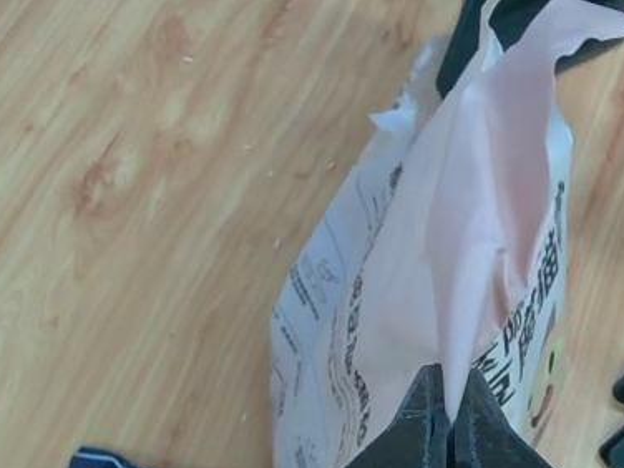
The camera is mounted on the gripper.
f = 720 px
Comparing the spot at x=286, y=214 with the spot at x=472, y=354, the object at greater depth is the spot at x=286, y=214.
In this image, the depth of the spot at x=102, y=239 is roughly 46.4 centimeters.
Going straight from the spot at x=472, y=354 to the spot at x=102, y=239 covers 37.1 centimeters.
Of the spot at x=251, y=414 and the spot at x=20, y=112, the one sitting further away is the spot at x=20, y=112.
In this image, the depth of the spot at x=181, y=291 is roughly 45.0 centimeters.
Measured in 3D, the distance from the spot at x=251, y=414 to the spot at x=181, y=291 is 8.6 centimeters.
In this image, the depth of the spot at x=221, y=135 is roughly 49.1 centimeters.
